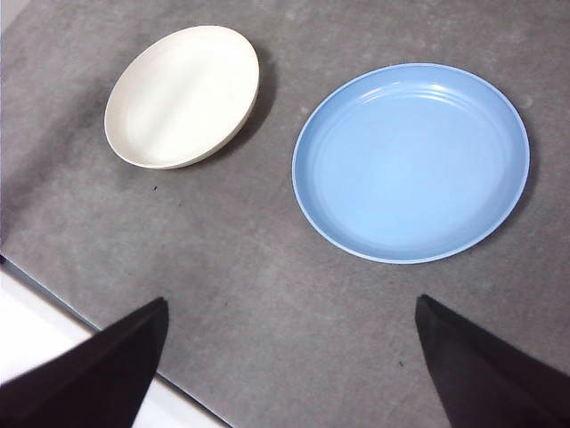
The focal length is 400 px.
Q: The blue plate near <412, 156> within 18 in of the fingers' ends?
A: Yes
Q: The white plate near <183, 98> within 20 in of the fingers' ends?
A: Yes
